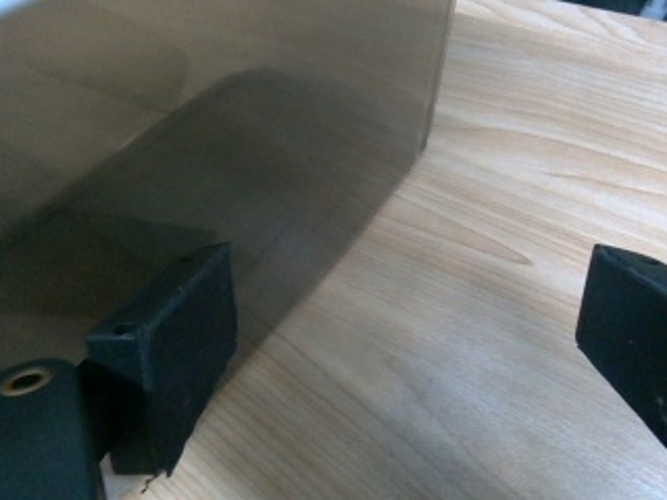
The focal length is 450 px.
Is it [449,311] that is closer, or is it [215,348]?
[215,348]

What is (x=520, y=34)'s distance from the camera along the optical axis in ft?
0.806

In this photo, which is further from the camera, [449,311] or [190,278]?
[449,311]

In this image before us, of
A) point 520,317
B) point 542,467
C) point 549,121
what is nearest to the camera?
point 542,467

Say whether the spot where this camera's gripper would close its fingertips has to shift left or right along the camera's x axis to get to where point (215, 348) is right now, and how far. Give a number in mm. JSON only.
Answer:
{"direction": "left", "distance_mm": 38}

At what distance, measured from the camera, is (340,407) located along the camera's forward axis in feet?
0.449

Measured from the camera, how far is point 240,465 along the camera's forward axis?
130 millimetres

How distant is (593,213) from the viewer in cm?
16.8

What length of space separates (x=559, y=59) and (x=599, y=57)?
0.020 metres

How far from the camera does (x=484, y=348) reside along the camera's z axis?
0.142m

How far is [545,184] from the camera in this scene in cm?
17.9

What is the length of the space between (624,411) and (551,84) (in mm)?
160

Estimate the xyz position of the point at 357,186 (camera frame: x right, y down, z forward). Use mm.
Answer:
(9, -22, 159)

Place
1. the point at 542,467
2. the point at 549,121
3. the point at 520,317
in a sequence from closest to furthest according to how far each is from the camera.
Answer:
the point at 542,467 → the point at 520,317 → the point at 549,121

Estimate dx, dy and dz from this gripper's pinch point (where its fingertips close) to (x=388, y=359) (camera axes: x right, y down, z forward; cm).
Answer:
(0.2, 2.8, 3.2)

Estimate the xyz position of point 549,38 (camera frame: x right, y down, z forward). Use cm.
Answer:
(11.8, -11.6, 24.0)

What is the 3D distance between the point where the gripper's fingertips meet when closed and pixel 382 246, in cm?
5.9

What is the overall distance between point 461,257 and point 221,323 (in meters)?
0.101

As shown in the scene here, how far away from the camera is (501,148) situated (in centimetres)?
19.4

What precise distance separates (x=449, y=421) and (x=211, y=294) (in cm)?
8.3

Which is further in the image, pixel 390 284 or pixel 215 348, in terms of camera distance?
pixel 390 284

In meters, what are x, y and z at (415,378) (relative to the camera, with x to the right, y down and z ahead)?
(0.026, 0.040, 0.139)

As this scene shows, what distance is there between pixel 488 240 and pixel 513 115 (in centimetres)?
7.6

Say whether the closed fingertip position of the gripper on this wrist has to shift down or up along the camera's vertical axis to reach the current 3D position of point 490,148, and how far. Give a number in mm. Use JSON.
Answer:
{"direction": "up", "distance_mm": 51}

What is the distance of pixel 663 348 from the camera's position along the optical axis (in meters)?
0.071

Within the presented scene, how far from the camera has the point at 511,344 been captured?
0.464 ft

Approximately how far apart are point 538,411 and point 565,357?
0.066 ft
